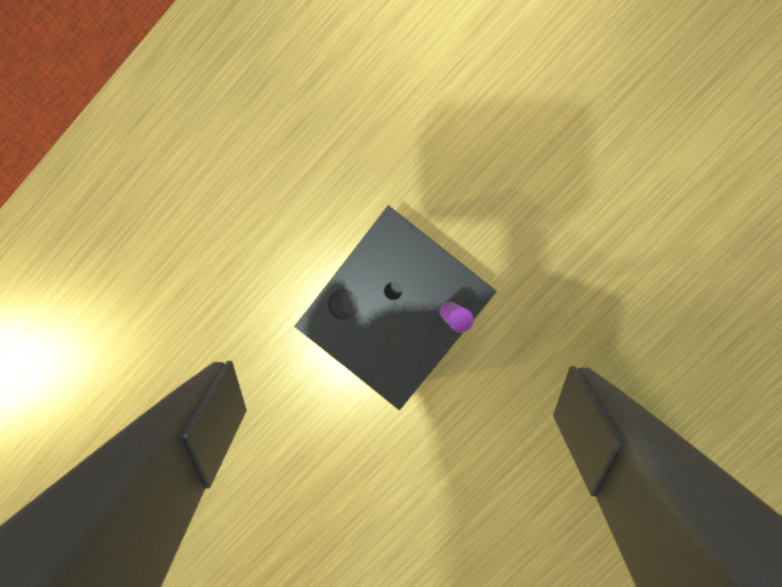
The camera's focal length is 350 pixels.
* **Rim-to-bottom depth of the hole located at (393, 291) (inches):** 0.7 inches
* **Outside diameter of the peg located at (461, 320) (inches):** 0.4 inches
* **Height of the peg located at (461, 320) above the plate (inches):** 1.4 inches
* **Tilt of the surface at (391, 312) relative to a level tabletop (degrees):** 0°
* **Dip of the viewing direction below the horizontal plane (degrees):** 86°
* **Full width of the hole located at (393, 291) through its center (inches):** 0.4 inches
